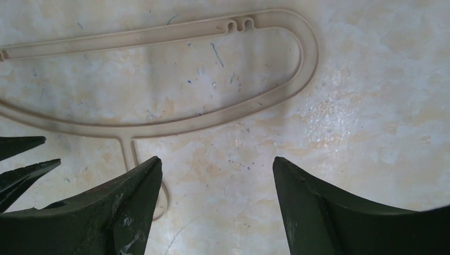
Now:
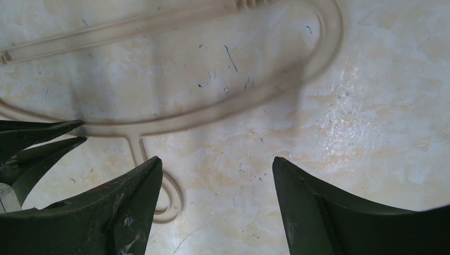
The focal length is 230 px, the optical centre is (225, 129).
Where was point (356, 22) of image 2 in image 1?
[327, 19]
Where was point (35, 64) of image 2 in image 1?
[31, 66]
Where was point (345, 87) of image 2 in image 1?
[321, 78]
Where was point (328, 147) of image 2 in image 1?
[309, 135]
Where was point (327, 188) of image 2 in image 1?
on the gripper
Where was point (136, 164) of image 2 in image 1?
[127, 161]
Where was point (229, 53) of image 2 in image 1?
[215, 50]
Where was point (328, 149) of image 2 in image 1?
[309, 135]
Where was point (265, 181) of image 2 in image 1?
[253, 170]
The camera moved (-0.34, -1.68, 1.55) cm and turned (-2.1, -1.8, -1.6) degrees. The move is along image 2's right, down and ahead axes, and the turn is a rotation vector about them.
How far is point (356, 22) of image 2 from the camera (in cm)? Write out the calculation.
Match in image 1: (327, 19)
Lens distortion: small
Without the rotation = (327, 19) rotated by (2.1, 1.8, 1.6) degrees = (341, 10)
Disparity in x = 341 - 356 = -15 px
Pixels from centre = 341 - 225 = 116 px
Depth = (focal length * move right - pixels from centre * move ahead) / disparity = (230 * (-0.34) - 116 * 1.55) / (-15) = (-78.2 - 179.8) / (-15) = -258 / (-15) = 17.2 cm
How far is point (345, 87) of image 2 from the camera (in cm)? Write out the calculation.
Match in image 1: (321, 78)
Lens distortion: small
Without the rotation = (321, 78) rotated by (2.1, 1.8, 1.6) degrees = (332, 71)
Disparity in y = 71 - 87 = -16 px
Pixels from centre = 71 - 129 = -58 px
Depth = (focal length * move down - pixels from centre * move ahead) / disparity = (230 * (-1.68) - (-58) * 1.55) / (-16) = (-386.4 - (-89.9)) / (-16) = -296.5 / (-16) = 18.5 cm
